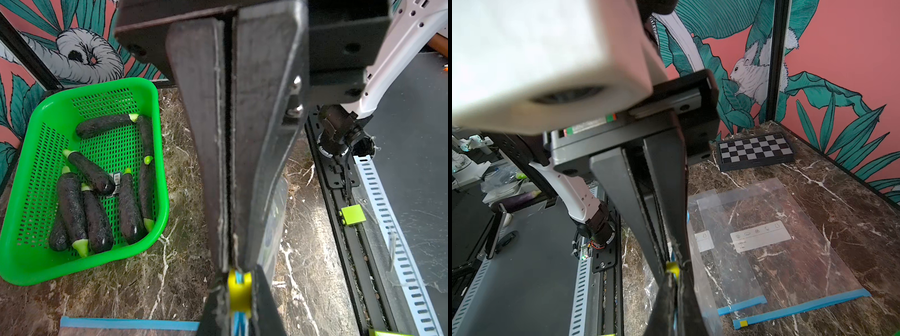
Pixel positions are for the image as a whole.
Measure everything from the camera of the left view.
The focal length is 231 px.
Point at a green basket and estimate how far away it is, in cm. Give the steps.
Location: (25, 260)
Edge pixels: (12, 188), (164, 172)
Size in pixels = sqrt((164 - 12)^2 + (188 - 172)^2) = 153 px
True size: about 26.9 cm
Distance = focal length * true size / size in pixels = 231 * 26.9 / 153 = 40.6 cm
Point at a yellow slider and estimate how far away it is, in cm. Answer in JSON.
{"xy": [239, 299], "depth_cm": 7.9}
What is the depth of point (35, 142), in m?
0.47
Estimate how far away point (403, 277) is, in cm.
41.5
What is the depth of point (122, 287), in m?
0.42
